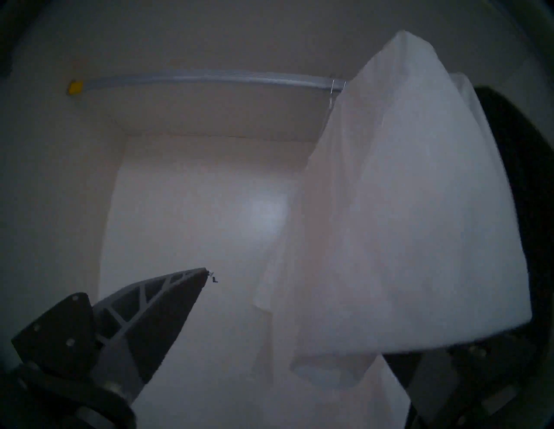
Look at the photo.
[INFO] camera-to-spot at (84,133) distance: 44 centimeters
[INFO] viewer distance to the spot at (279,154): 63 centimeters
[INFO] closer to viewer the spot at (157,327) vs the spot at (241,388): the spot at (157,327)
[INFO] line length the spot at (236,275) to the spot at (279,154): 37 centimeters
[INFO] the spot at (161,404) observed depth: 46 centimeters
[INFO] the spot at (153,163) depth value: 61 centimeters
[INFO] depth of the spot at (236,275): 55 centimeters
